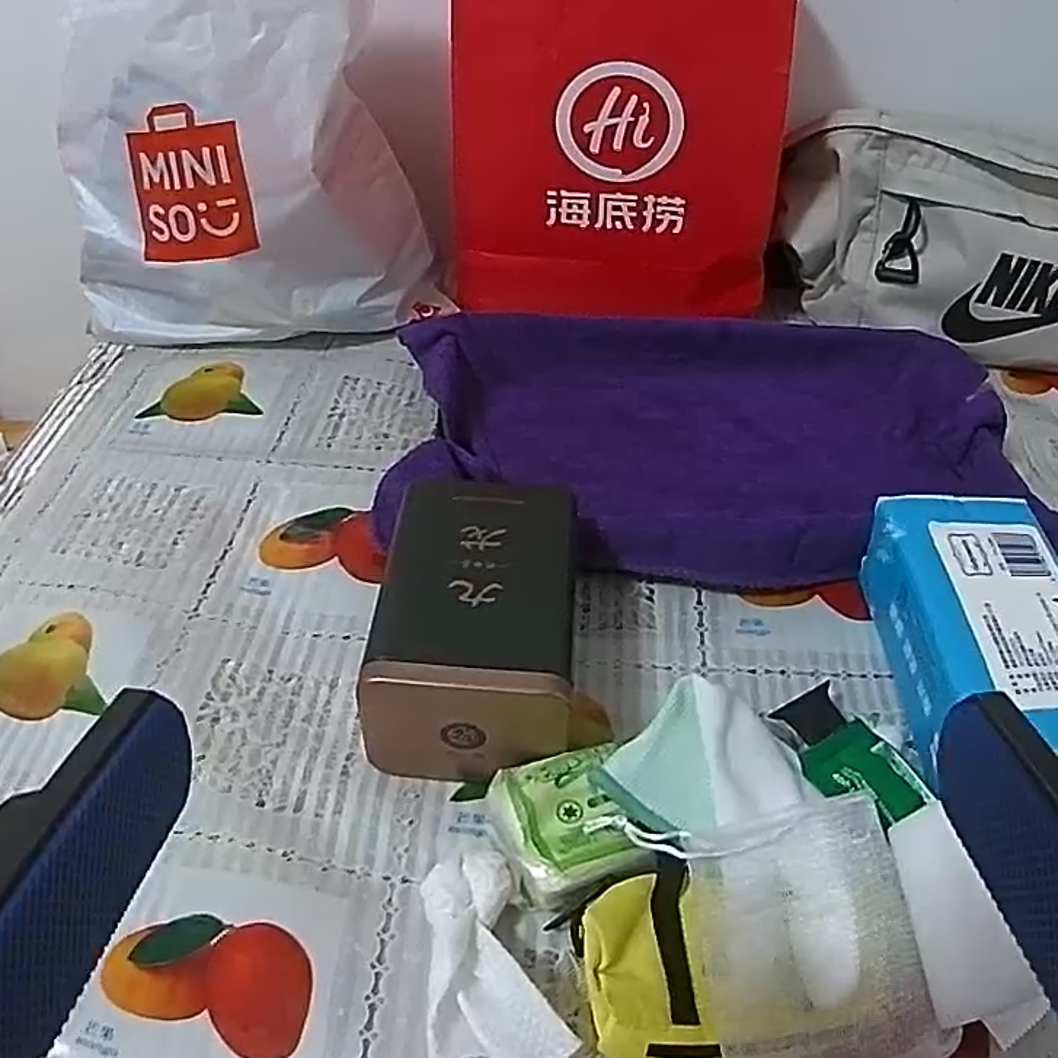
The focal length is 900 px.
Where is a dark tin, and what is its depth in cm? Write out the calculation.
Location: (473, 600)
Edges: (368, 635), (574, 635)
Apparent span = 574 − 368 = 206 px
True span ≈ 7.8 cm
Distance = focal length × true span ÷ apparent span = 900 × 7.8 ÷ 206 = 34.1 cm
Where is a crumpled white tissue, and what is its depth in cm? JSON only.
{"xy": [480, 964], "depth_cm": 26.8}
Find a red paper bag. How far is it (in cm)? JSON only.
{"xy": [616, 130], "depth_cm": 57.3}
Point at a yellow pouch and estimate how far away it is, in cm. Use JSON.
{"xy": [630, 978], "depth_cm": 25.6}
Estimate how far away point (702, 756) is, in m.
0.297
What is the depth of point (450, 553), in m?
0.365
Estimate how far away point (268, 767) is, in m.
0.340
